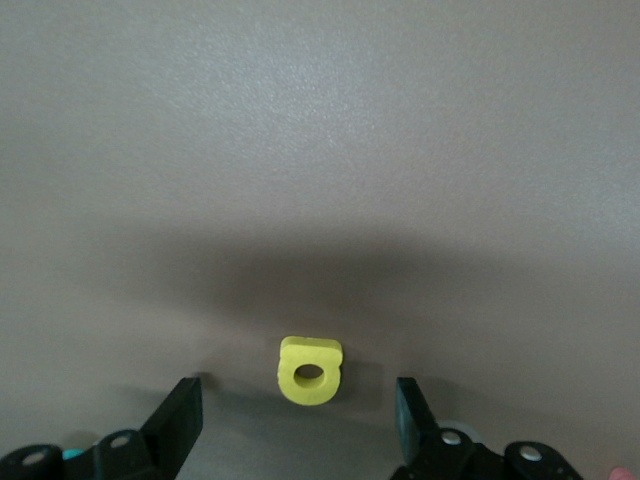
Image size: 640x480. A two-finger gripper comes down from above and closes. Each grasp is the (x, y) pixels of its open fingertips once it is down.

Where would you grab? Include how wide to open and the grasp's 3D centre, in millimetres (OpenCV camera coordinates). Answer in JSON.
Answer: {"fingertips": [[253, 365], [365, 367]], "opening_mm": 44, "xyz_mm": [-5, 48, 153]}

